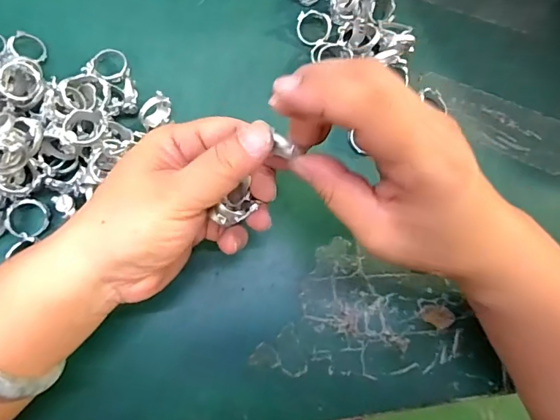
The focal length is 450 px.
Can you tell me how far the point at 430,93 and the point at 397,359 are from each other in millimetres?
182

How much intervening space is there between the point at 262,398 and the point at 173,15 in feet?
0.903

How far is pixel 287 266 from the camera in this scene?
0.304 metres

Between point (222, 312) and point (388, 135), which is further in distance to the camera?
point (222, 312)

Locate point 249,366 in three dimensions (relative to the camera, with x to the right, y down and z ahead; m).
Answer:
(-0.020, 0.092, 0.292)

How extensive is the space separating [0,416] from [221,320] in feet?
0.410

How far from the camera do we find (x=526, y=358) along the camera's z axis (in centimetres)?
26.3

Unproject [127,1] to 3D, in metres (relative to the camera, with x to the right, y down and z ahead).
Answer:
(-0.121, -0.164, 0.326)

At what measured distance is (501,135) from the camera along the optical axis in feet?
1.090

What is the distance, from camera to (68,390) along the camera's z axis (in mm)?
273

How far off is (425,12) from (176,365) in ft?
1.019

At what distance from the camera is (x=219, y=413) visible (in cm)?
28.6

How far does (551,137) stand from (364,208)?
211 mm

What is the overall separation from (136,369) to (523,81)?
338 mm

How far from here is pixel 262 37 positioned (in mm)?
336

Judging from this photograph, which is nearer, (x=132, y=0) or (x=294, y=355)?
(x=294, y=355)

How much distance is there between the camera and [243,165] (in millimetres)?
204

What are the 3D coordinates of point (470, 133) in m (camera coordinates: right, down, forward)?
(0.136, -0.058, 0.332)

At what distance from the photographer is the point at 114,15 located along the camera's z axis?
322 mm

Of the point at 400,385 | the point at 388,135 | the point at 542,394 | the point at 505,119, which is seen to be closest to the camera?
the point at 388,135

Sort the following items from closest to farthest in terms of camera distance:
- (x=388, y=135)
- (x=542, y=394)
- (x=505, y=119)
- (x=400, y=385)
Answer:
(x=388, y=135), (x=542, y=394), (x=400, y=385), (x=505, y=119)

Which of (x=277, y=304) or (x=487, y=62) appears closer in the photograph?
(x=277, y=304)

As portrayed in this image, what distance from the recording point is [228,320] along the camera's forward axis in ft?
0.972
